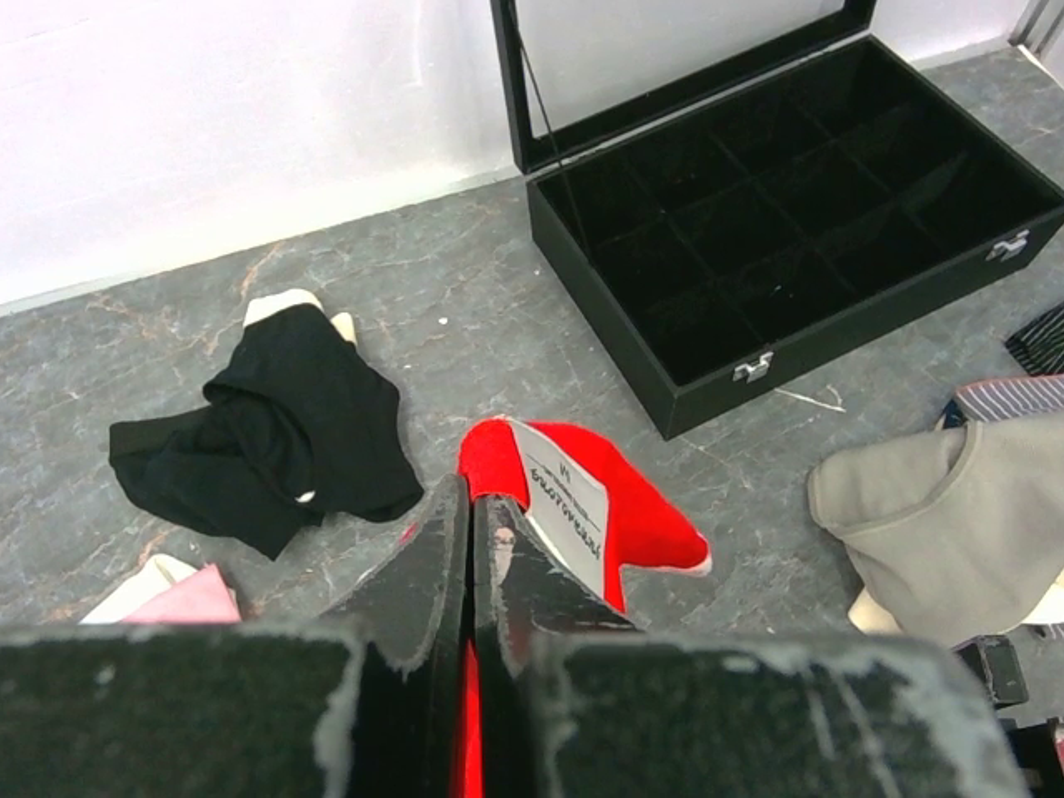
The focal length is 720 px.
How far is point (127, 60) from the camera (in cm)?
56.5
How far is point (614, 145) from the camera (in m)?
0.621
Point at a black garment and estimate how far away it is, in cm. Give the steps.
Position in the image: (293, 433)
Opposite edges: (181, 525), (383, 378)
Size in the image = √((383 − 181)² + (525 − 378)²) = 250 px
True size ≈ 19.7 cm
Distance from the camera = focal length × true size ÷ size in the image = 720 × 19.7 ÷ 250 = 56.7 cm
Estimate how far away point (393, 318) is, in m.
0.663
